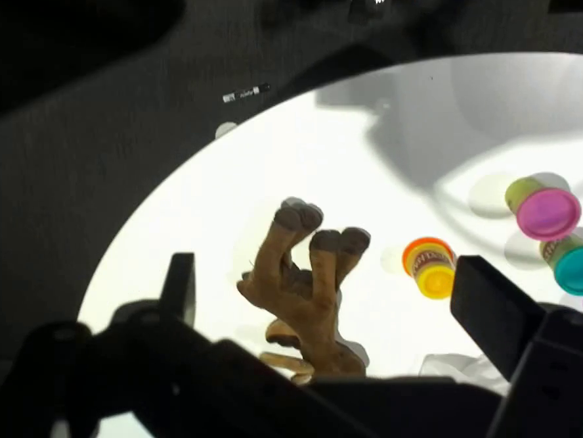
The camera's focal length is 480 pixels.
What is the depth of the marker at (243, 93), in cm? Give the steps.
Actual size ≈ 13.0 cm
Opposite edges: (222, 99), (270, 86)
Apparent size = √((270 − 222)² + (99 − 86)²) = 50 px
Distance from the camera = focal length × actual size / apparent size = 480 × 13.0 / 50 = 124.8 cm
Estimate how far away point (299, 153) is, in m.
0.501
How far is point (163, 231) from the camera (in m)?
0.561
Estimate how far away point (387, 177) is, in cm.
49.4
